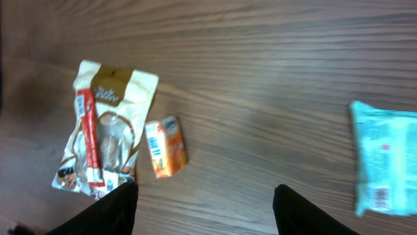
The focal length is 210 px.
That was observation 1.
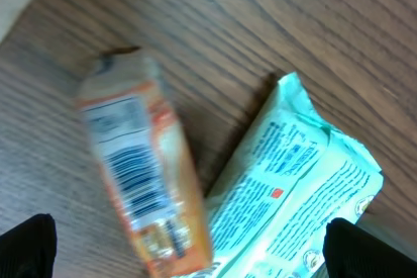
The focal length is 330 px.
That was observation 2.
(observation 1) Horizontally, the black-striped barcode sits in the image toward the right.
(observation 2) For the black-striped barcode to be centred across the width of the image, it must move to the right.
